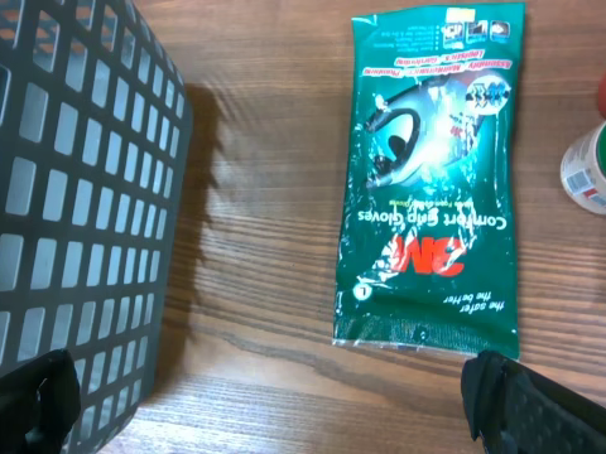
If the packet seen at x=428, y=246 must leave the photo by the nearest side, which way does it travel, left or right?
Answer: right
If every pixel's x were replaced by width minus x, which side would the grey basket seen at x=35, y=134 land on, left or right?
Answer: right
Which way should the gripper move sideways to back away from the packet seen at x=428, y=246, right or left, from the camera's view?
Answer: left
